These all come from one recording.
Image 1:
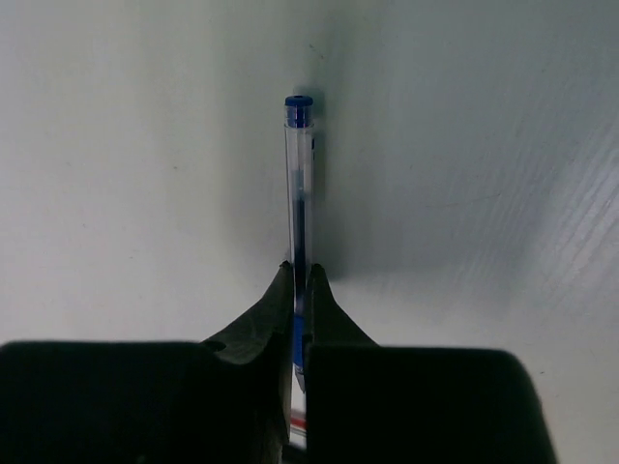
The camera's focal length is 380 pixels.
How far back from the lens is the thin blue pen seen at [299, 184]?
128 mm
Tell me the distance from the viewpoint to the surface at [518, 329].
133 mm
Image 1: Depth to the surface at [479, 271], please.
127 mm
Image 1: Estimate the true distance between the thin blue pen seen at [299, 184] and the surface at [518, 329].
93 mm
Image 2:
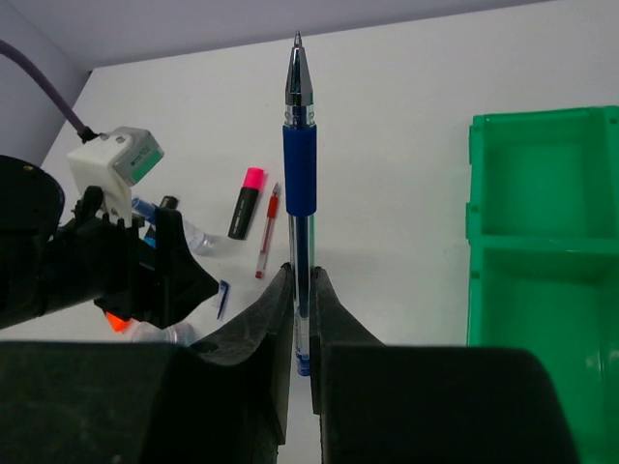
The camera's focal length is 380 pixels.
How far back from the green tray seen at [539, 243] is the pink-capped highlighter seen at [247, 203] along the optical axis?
211 mm
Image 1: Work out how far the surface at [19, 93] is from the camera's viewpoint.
153 mm
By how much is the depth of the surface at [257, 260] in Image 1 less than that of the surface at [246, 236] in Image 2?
354 mm
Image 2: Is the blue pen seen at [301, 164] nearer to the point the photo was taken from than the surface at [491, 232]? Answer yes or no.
Yes
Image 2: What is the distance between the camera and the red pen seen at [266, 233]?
499 mm
